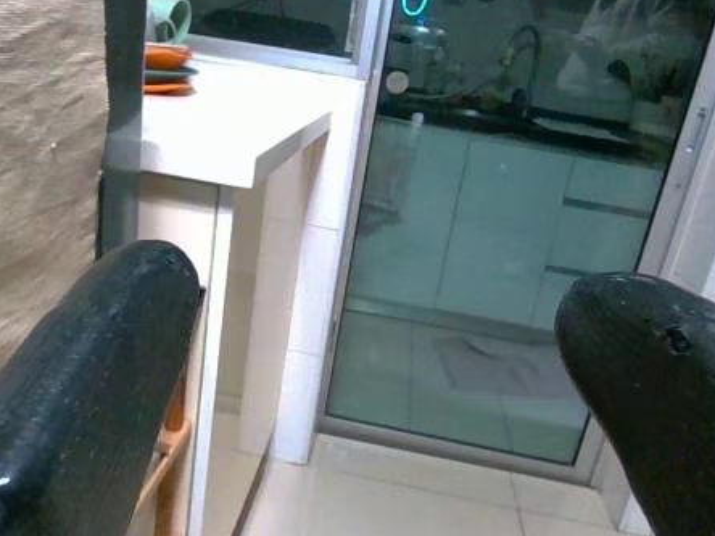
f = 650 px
<question>depth from camera for point (314, 71)
I need it in metres.</question>
<answer>1.028 meters</answer>
<question>I need to know: is point (709, 213) over 0.49 meters from the camera? Write 1 for yes and 0 for no.</question>
<answer>1</answer>
<question>Depth estimate for point (229, 187), please. I need it in metres.</question>
<answer>0.666 meters</answer>
<question>Is point (195, 417) more distant from the camera than 2 meters? Write 1 for yes and 0 for no.</question>
<answer>0</answer>
<question>Give me the range from the camera to point (174, 366). I need it in metres.</question>
<answer>0.093 meters</answer>
